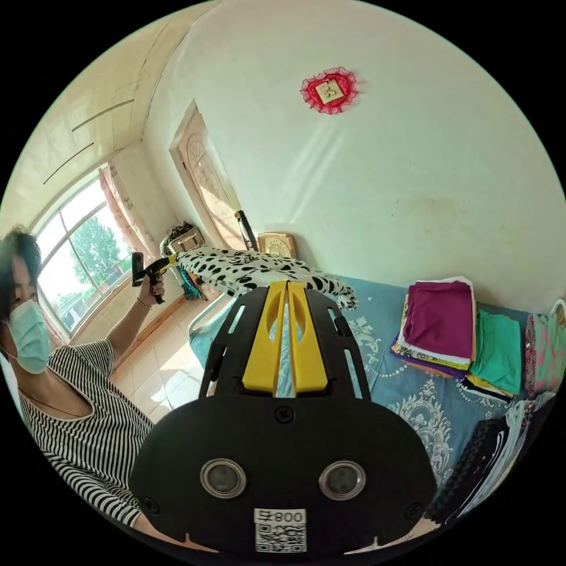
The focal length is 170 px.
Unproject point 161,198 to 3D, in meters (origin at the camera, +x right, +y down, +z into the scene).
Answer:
(-1.991, -1.451, 2.049)

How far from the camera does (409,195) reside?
1.556 feet

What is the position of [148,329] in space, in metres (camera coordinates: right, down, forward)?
(-2.389, 0.744, 2.327)

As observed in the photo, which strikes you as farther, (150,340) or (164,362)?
(150,340)

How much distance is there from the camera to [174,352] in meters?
1.77

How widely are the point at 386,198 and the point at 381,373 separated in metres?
0.68

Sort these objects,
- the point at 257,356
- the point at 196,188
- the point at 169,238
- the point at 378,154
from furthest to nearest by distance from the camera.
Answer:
the point at 169,238
the point at 196,188
the point at 378,154
the point at 257,356

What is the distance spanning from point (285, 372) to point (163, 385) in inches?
68.95

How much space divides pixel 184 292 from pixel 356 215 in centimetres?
277.9

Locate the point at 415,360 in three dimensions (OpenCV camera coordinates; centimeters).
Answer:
(44.3, 24.3, 41.4)

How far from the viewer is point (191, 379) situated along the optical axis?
1367 mm

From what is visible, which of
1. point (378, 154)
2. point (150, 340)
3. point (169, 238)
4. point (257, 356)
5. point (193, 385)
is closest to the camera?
point (257, 356)

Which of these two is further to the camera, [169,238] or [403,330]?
[169,238]

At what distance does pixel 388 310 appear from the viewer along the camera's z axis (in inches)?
26.37

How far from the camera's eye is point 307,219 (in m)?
0.89

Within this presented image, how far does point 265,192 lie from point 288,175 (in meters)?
0.22

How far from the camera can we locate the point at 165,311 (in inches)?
98.51

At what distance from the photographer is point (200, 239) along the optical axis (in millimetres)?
2012

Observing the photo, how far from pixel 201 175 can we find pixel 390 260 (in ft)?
5.90

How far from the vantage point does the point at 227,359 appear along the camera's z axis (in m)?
0.07

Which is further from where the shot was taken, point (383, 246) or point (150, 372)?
point (150, 372)

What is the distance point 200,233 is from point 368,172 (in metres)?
2.08

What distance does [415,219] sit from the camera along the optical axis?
0.51 meters
